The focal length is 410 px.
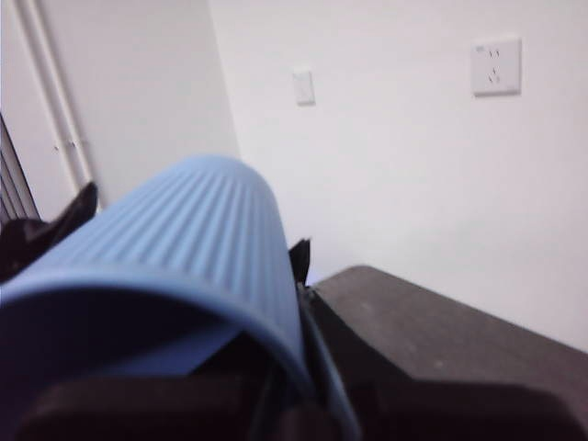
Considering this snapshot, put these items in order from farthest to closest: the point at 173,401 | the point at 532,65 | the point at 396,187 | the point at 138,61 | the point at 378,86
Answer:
1. the point at 138,61
2. the point at 396,187
3. the point at 378,86
4. the point at 532,65
5. the point at 173,401

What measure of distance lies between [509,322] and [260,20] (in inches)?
36.36

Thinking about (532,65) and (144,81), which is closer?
(532,65)

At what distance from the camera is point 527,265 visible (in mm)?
765

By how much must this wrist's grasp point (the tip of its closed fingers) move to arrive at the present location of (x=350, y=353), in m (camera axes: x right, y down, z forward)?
(0.011, 0.003, -0.044)

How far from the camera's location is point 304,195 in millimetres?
1199

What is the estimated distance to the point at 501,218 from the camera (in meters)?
0.773

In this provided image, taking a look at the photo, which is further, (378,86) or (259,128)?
(259,128)

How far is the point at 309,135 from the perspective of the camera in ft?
3.575

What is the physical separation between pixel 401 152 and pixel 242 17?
23.63 inches

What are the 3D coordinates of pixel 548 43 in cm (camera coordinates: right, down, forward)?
(36.4, -25.9, 61.2)

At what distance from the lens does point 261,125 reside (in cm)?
124.3

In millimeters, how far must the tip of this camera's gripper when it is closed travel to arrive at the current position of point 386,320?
805

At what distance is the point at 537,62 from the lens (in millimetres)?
634

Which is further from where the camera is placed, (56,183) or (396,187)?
(56,183)

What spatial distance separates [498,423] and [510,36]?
0.737 metres

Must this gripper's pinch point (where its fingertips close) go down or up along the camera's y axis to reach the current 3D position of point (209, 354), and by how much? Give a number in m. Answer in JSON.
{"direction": "down", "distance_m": 0.025}

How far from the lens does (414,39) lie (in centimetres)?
77.4

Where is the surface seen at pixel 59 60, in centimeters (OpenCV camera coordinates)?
(-63.6, -41.8, 109.3)

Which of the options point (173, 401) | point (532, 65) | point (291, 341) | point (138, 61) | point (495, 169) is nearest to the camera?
point (173, 401)

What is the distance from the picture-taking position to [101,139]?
118.8 cm

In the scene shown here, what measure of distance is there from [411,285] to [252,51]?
0.755 metres

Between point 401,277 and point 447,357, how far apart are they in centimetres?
29.2

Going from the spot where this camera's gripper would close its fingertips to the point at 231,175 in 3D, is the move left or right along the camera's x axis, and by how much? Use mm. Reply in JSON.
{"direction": "left", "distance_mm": 24}

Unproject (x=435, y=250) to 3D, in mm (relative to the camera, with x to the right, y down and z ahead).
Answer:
(296, 70, 919)

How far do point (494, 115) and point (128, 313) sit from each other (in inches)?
28.26

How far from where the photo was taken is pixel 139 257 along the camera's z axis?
0.264ft
